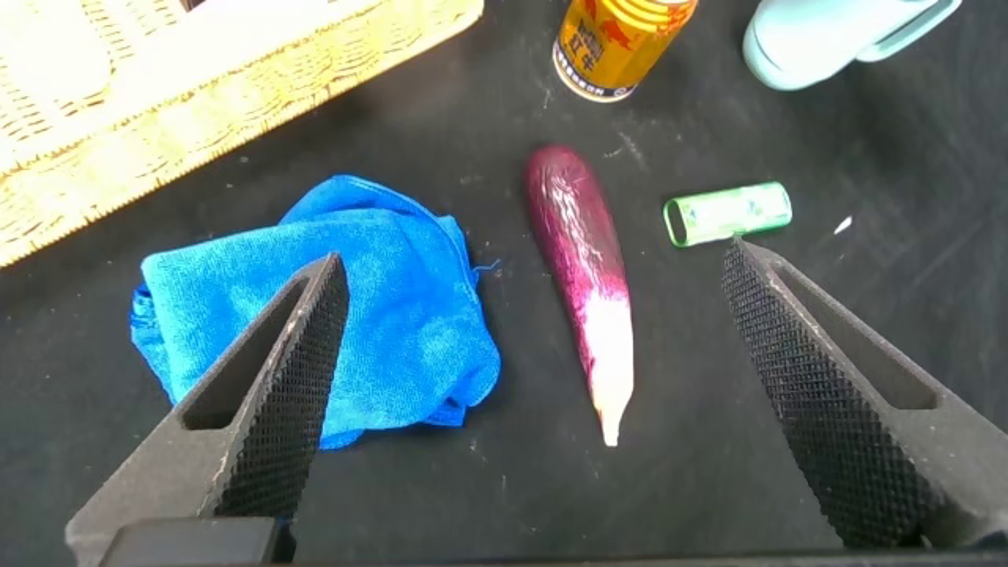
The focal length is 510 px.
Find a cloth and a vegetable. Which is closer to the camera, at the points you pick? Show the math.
Cloth: pixel (394, 323), depth ≈ 24.4 cm
Vegetable: pixel (580, 268), depth ≈ 27.9 cm
Comparison: 24.4 < 27.9
Answer: cloth
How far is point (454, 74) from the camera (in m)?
0.329
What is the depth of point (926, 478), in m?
0.067
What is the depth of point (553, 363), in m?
0.295
